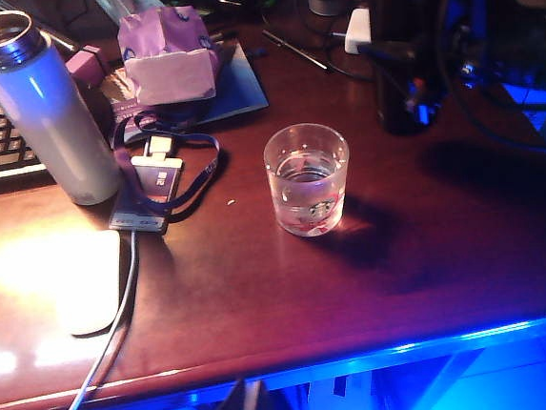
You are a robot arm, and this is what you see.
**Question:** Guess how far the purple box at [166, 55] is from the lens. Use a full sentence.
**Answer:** In this image, the depth of the purple box at [166, 55] is roughly 49.6 cm.

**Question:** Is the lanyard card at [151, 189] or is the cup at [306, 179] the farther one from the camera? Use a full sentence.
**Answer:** Given the lanyard card at [151, 189] and the cup at [306, 179], the farther one from the lens is the lanyard card.

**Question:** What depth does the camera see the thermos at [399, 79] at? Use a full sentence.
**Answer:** The thermos at [399, 79] lies at roughly 35.9 cm from the camera.

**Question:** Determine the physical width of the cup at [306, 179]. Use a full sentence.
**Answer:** Edge to edge, the cup at [306, 179] spans 7.2 cm.

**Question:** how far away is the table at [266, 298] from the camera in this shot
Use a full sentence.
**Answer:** The table at [266, 298] appears at a camera distance of 41.1 cm.

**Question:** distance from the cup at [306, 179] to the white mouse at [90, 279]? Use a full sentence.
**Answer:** Between the cup at [306, 179] and the white mouse at [90, 279], the distance is 23.2 cm.

